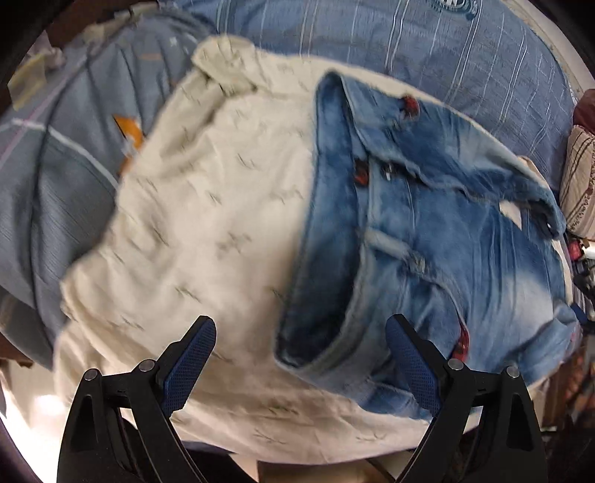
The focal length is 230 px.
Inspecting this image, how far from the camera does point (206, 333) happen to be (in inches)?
3.78

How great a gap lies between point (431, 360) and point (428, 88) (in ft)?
1.57

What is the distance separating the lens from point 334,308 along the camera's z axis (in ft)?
0.50

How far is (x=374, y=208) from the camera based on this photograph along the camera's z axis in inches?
6.82

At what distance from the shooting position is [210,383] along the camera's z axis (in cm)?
13.4

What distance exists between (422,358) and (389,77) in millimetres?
453

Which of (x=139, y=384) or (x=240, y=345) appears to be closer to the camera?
(x=139, y=384)

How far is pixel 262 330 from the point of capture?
0.499 ft

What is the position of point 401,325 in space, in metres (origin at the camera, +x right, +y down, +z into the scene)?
(0.047, 0.036, 0.095)

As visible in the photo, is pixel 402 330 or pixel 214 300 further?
pixel 214 300

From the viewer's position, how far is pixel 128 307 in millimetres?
144

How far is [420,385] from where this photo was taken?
2.68 inches

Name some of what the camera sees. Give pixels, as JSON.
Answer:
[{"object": "jeans", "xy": [428, 230]}, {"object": "open waistband", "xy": [324, 282]}, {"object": "cream floral blanket", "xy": [193, 208]}]

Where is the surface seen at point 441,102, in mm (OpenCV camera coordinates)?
(289, -296, 328)

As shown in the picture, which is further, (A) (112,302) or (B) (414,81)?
(B) (414,81)

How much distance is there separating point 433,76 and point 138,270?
0.55 m

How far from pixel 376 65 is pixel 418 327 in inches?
16.81

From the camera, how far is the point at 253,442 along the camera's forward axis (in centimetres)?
12.0
